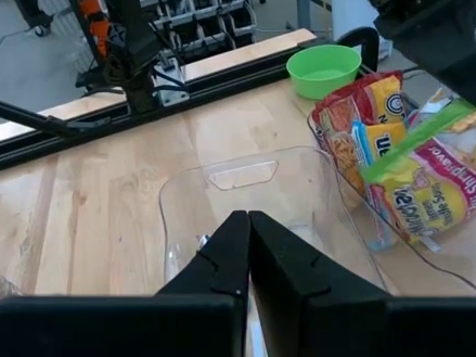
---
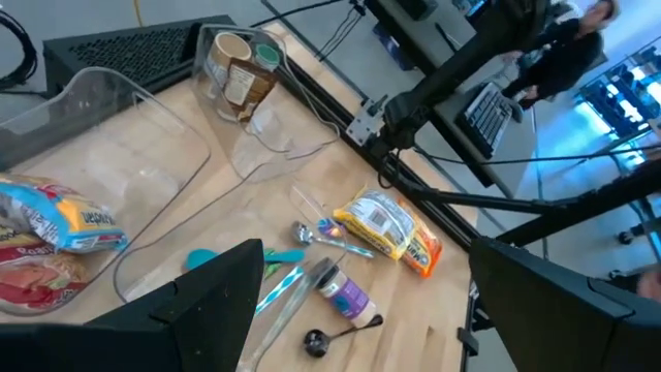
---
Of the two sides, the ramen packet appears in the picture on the left.
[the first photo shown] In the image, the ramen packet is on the right.
